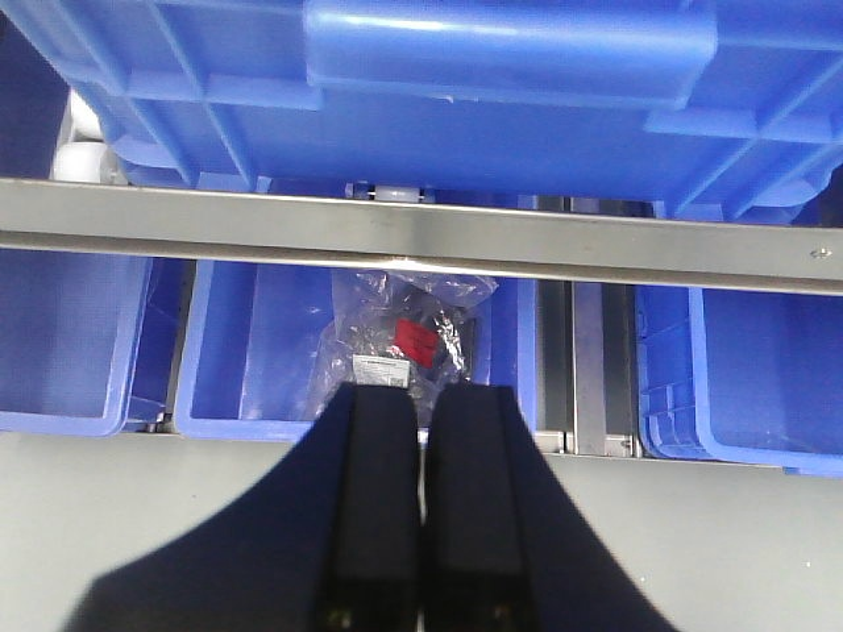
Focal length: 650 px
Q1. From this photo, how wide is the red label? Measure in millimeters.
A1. 56

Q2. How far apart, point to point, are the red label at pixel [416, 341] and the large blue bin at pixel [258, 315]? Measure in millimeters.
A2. 217

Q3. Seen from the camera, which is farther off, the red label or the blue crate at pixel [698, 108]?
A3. red label

